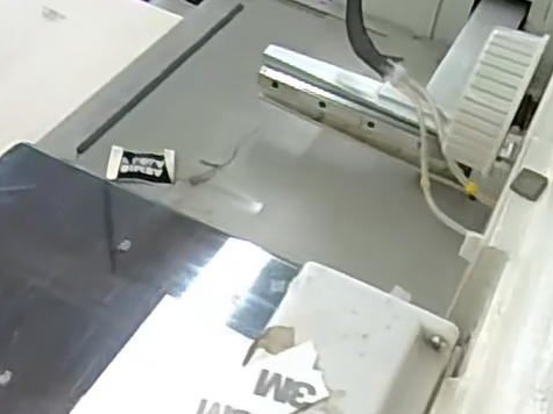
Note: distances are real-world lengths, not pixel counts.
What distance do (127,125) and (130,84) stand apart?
6.0 centimetres

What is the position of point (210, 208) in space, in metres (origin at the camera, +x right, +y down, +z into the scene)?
(-0.048, 0.001, 0.563)

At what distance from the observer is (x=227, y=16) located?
2.480 feet

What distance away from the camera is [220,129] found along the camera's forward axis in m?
0.63

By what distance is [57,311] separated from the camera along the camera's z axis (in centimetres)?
49.1

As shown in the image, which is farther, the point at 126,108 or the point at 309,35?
the point at 309,35

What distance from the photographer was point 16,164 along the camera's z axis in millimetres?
575

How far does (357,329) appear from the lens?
0.20 m

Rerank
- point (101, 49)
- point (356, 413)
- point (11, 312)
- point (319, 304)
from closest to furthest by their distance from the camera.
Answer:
point (356, 413) < point (319, 304) < point (11, 312) < point (101, 49)

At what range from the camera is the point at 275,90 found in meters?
0.60

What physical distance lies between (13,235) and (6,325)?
0.253ft

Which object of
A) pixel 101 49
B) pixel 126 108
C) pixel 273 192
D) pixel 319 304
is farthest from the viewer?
pixel 101 49

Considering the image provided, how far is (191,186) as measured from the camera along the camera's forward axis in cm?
58.2

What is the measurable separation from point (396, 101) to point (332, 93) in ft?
0.16

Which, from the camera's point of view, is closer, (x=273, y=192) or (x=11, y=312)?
(x=11, y=312)

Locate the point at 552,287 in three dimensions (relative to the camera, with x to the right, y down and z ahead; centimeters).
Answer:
(7.6, 2.2, 21.4)

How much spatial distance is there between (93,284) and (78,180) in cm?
9.9

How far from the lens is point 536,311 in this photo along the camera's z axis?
209 mm

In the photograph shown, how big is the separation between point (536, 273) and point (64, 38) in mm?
593

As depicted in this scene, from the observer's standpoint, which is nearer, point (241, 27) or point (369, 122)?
point (369, 122)

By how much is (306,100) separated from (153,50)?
0.622 feet

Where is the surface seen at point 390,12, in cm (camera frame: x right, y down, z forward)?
(11.1, -18.9, 75.6)

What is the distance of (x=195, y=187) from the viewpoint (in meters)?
0.58
